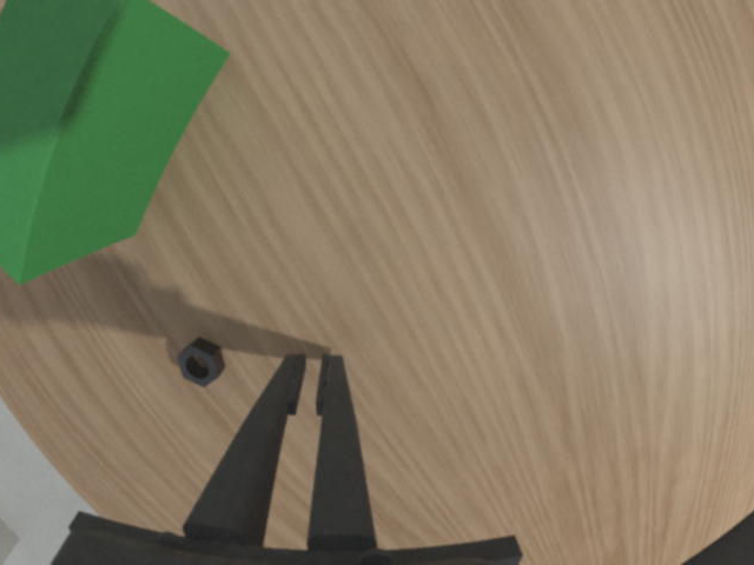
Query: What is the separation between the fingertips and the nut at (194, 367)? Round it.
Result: ~5 cm
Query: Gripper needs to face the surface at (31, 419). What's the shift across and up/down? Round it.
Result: Left 19 cm, then down 6 cm
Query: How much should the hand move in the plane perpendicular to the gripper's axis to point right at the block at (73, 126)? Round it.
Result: Left 5 cm, then up 8 cm
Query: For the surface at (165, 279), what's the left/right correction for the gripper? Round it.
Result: Left 6 cm
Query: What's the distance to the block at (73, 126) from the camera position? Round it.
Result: ~6 cm
